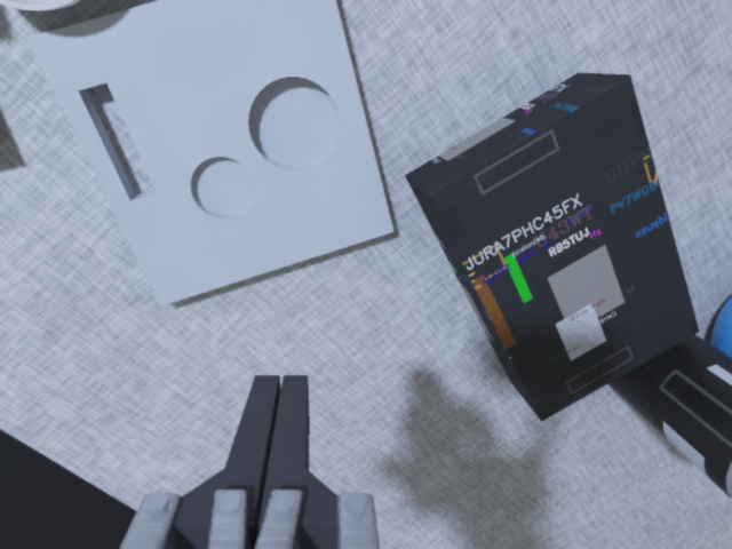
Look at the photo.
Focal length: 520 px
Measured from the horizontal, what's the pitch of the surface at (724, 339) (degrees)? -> 76
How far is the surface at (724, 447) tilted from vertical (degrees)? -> 0
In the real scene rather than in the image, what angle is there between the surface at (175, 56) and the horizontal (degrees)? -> 0
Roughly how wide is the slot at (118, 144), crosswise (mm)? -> 14
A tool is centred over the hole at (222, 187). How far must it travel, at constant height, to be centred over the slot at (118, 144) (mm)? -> 53
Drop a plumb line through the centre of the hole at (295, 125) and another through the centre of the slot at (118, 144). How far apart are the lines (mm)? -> 87
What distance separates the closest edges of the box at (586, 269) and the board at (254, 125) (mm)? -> 16
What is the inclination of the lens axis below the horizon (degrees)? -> 65
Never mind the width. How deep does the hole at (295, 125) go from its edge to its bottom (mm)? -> 11
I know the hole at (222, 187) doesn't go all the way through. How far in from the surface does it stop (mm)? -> 6
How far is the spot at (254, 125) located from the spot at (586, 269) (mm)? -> 201
